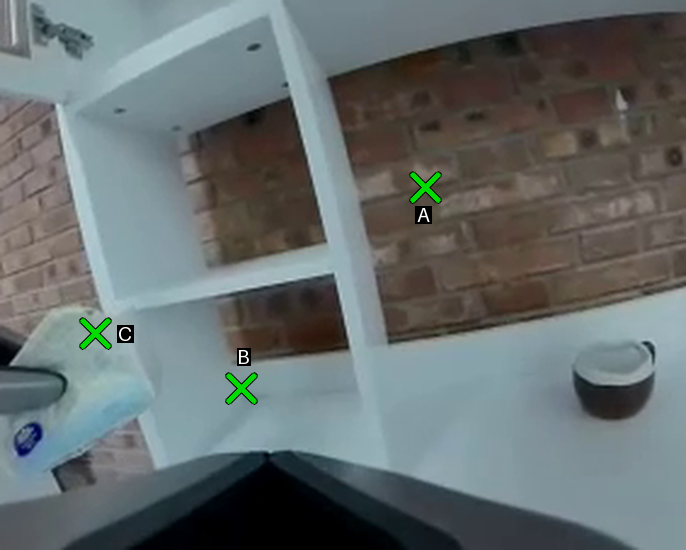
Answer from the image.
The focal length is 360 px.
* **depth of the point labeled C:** 22 centimeters
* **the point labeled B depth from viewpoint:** 61 centimeters
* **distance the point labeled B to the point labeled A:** 47 centimeters
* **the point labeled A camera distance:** 61 centimeters
